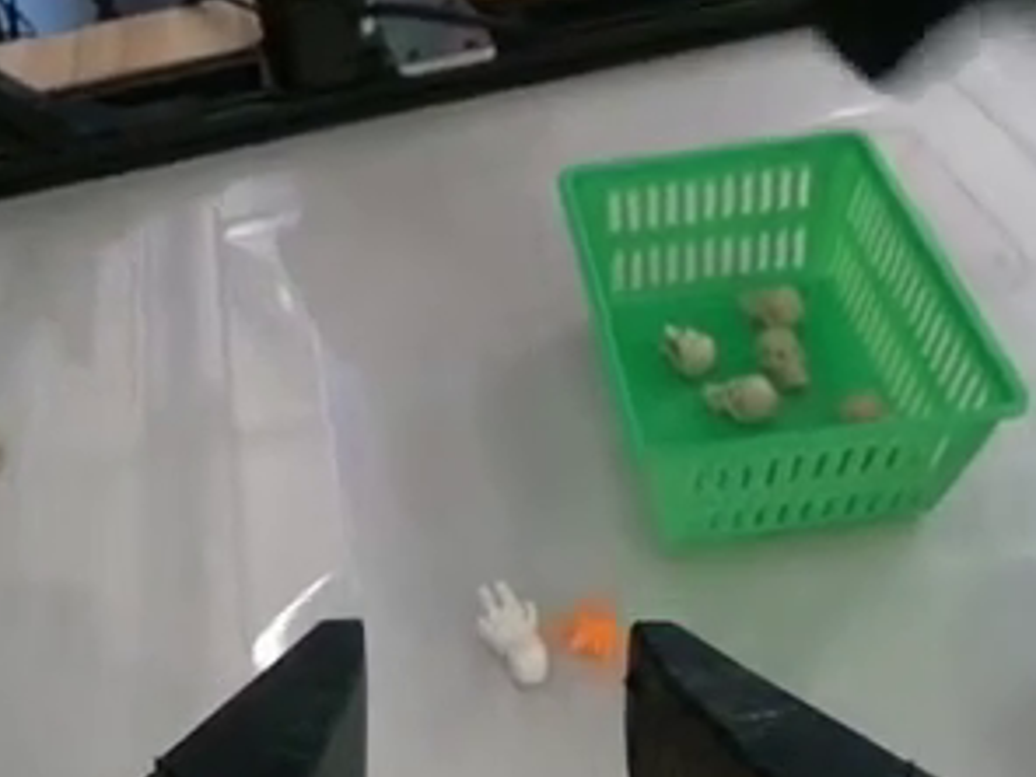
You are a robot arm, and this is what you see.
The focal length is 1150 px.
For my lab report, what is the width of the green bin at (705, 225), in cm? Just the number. 12.4
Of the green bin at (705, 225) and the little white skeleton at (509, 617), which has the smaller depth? little white skeleton
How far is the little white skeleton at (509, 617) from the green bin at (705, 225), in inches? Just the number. 7.0
